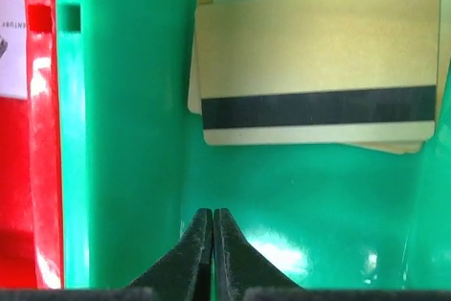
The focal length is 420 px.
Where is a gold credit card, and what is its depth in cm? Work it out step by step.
Position in the image: (318, 60)
Edges: (197, 64), (438, 60)
Size in the image = √((438 − 197)² + (64 − 60)²) = 241 px
True size ≈ 8.6 cm
Distance from the camera = focal length × true size / size in the image = 420 × 8.6 / 241 = 15.0 cm
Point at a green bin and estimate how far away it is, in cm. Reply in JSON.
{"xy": [437, 219], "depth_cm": 14.6}
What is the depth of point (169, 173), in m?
0.17
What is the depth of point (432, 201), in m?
0.15
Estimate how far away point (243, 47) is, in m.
0.16
